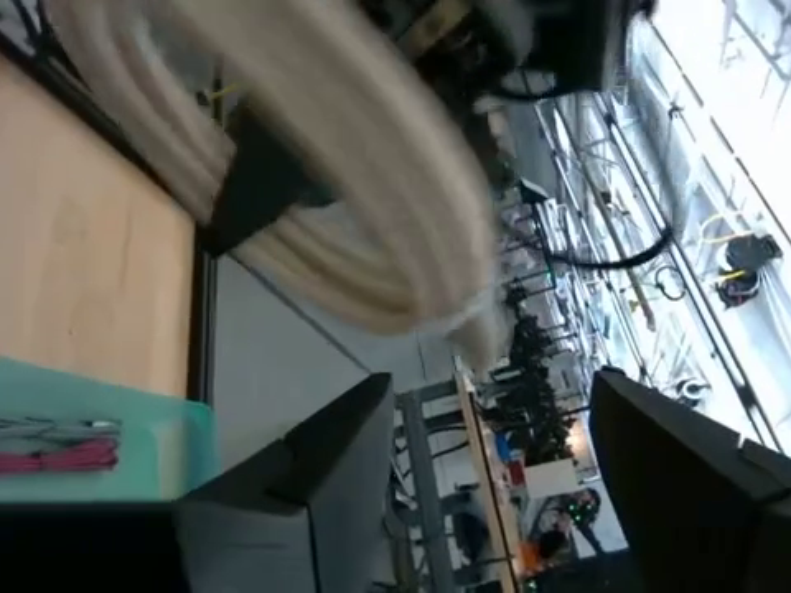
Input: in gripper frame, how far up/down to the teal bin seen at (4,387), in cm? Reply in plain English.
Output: The gripper's vertical error to the teal bin seen at (4,387), expressed in its own frame, is 14.2 cm down.
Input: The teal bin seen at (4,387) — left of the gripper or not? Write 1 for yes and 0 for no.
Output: 1
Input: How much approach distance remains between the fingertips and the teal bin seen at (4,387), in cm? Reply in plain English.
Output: Counting only the direction the gripper points, the teal bin seen at (4,387) is ahead of the jaw tips by 24.7 cm.
